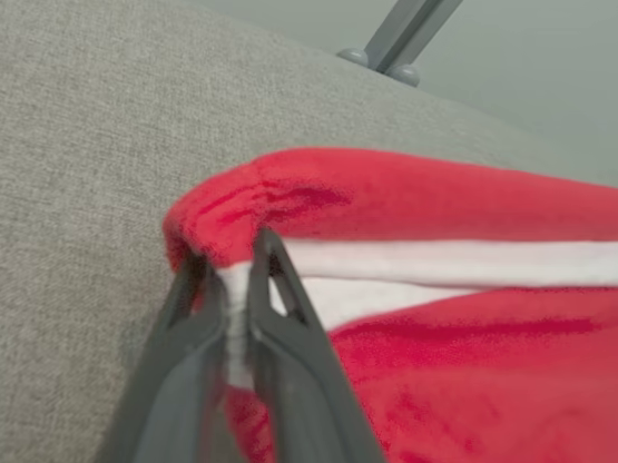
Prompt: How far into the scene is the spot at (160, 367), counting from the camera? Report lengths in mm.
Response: I'd say 71 millimeters.

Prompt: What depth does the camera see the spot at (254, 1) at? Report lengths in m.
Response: 0.538 meters.

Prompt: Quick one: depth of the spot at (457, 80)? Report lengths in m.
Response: Around 0.661 meters.

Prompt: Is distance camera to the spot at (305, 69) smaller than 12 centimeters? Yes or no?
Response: no

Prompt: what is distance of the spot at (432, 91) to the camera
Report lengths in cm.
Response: Estimated at 66.9 centimeters.

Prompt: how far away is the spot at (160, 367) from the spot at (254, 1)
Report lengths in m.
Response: Approximately 0.531 meters.

